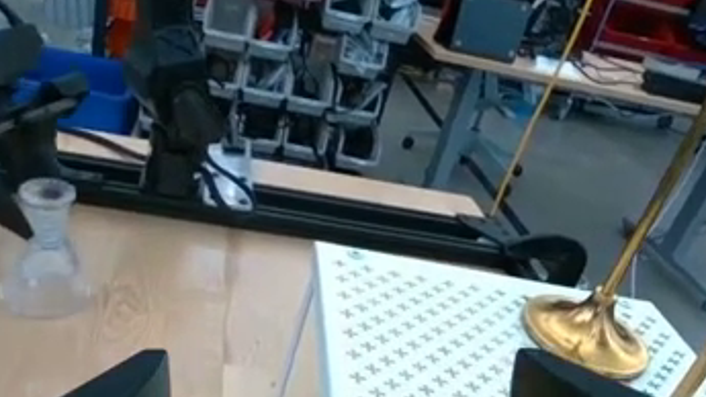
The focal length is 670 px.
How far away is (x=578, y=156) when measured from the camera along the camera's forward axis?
4.14 m

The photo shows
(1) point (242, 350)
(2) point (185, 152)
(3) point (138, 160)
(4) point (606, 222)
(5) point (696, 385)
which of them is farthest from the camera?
(4) point (606, 222)

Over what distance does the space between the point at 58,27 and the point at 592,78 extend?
208.7 cm

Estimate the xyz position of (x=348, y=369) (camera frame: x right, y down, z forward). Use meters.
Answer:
(-0.002, 0.076, 0.291)

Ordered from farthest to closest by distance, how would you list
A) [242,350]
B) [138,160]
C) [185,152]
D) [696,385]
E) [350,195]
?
[350,195]
[138,160]
[185,152]
[242,350]
[696,385]

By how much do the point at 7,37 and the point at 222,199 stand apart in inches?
11.10

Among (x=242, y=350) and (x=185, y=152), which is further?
(x=185, y=152)

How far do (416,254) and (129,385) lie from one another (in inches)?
24.91

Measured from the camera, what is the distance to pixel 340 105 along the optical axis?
7.723ft

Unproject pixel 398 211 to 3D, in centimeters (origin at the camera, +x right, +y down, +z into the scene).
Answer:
(4.8, 1.6, 76.0)

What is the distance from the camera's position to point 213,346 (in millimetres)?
487

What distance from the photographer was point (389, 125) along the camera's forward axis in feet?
12.43

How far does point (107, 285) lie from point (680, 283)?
2.95 m

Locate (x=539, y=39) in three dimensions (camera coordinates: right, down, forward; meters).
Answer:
(0.690, -0.592, 2.652)

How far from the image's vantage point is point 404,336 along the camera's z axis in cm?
32.6

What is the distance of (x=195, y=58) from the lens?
58.2cm

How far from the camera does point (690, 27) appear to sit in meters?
4.62

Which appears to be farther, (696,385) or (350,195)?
(350,195)

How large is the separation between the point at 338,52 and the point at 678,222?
1814 mm

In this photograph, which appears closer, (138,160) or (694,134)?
(694,134)

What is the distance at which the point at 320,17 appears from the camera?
221.4cm

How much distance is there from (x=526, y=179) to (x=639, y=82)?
1.07 m

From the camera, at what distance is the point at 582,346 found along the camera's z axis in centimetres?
34.5
